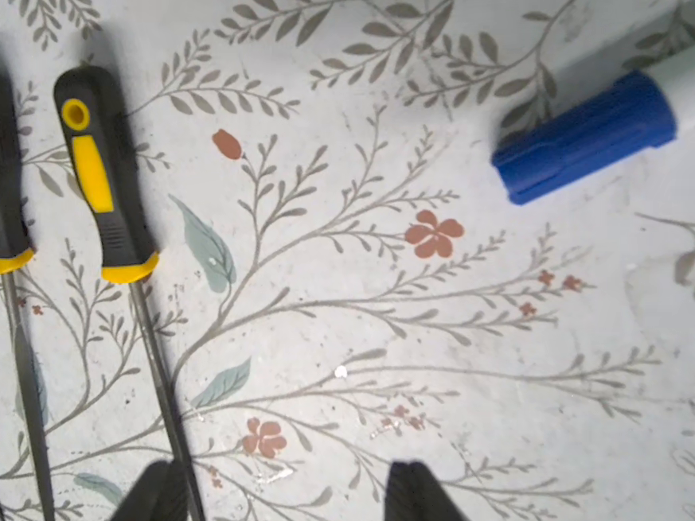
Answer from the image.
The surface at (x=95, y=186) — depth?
14.9cm
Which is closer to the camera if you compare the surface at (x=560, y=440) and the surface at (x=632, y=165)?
The surface at (x=632, y=165)
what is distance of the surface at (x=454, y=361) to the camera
17.2cm
